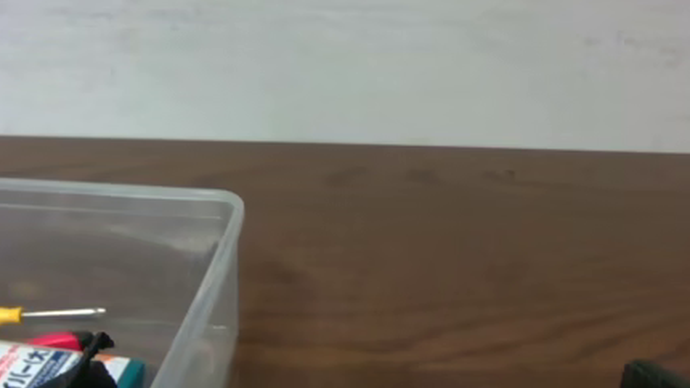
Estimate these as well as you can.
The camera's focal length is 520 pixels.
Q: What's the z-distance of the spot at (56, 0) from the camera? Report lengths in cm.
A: Around 54.5 cm.
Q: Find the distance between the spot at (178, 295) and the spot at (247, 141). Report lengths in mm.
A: About 309 mm, straight-line.
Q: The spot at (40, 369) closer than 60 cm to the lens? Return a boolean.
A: true
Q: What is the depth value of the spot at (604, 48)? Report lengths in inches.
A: About 22.4 in.
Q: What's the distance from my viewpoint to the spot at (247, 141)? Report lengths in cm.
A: Its depth is about 61.7 cm.
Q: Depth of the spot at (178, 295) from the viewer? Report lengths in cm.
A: It's about 33.5 cm away.
